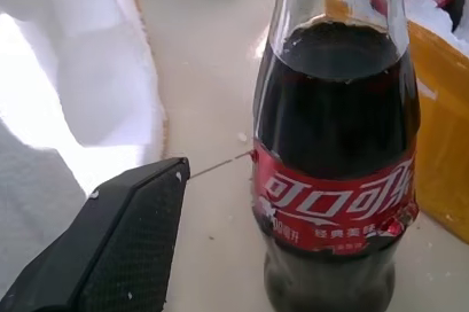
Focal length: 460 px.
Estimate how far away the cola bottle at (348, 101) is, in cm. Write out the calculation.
Actual span ≈ 4.8 cm
Edge pixels: (253, 101), (419, 101)
Span in pixels = 419 - 253 = 166 px
Depth = focal length · actual span / span in pixels = 460 · 4.8 / 166 = 13.3 cm
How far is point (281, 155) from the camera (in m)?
0.131
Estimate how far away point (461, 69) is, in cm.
16.2
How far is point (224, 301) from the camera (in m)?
0.208
